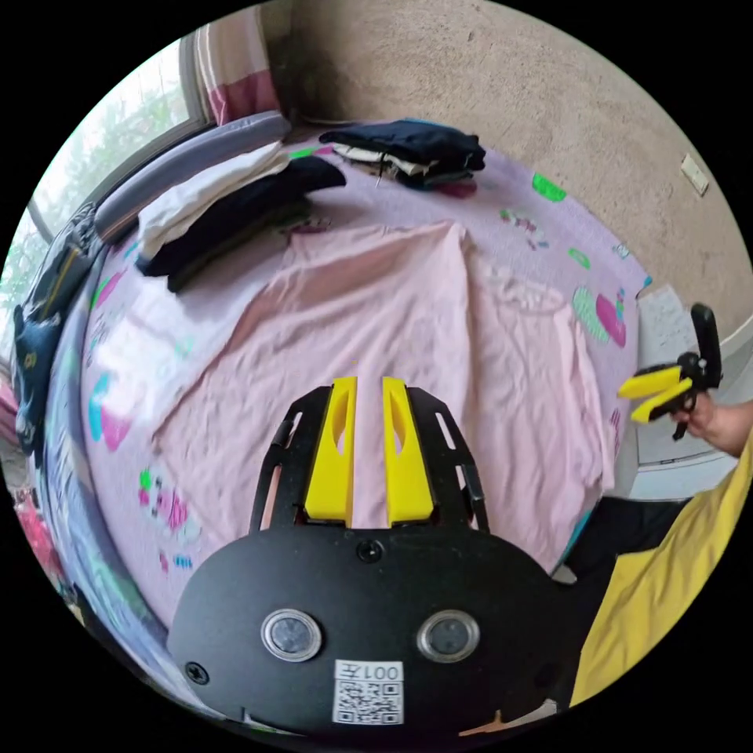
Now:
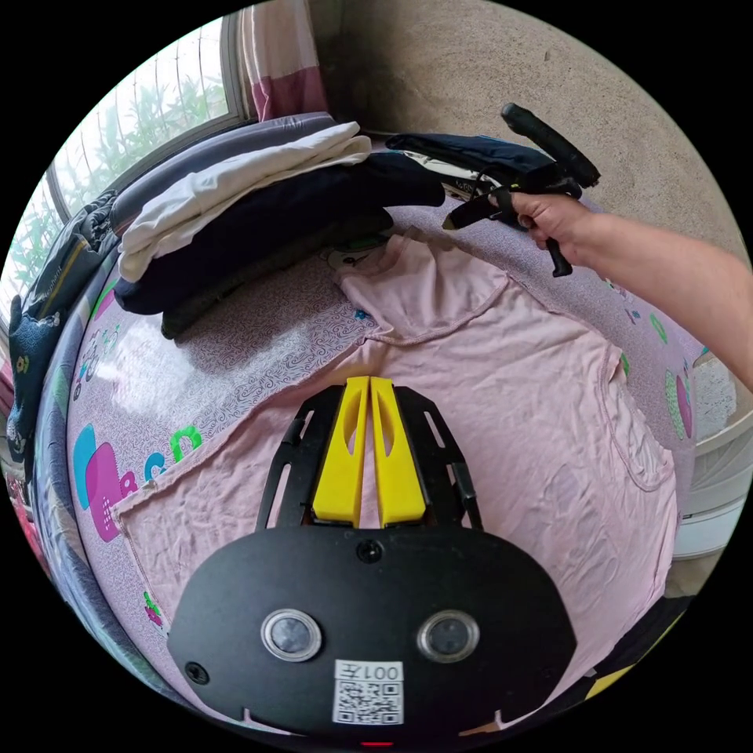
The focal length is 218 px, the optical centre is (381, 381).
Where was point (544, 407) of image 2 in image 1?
[401, 290]
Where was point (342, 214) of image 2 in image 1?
[276, 203]
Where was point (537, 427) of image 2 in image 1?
[393, 300]
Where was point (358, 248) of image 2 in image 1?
[289, 223]
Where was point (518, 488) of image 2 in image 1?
[376, 332]
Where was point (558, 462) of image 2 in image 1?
[411, 320]
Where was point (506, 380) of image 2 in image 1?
[372, 278]
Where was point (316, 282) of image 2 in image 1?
[263, 247]
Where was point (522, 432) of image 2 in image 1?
[380, 303]
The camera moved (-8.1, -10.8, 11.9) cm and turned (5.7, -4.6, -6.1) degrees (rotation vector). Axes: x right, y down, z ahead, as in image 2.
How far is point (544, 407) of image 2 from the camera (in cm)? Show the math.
In image 1: (401, 290)
Lens distortion: too large to triangulate
Depth ≈ 15.5 cm
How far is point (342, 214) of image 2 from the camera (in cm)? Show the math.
In image 1: (276, 203)
Lens distortion: too large to triangulate
Depth ≈ 20.0 cm
